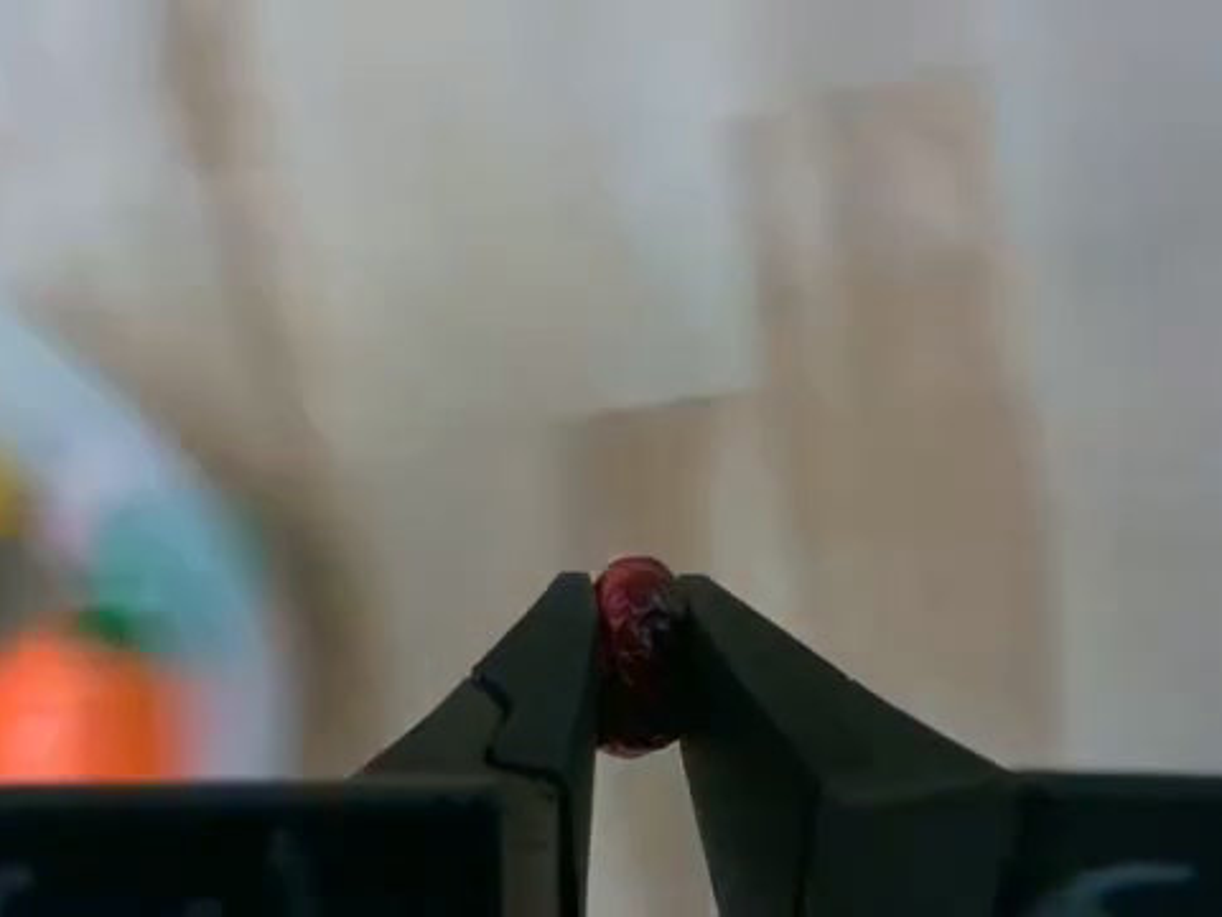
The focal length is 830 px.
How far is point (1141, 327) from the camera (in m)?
0.154
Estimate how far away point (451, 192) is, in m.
0.178
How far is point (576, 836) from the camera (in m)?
0.076
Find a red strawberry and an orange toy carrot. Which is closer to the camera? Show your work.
Red strawberry: at (640, 602), depth: about 9.9 cm
Orange toy carrot: at (64, 714), depth: about 16.1 cm
Compare the depths: 9.9 < 16.1
Answer: red strawberry
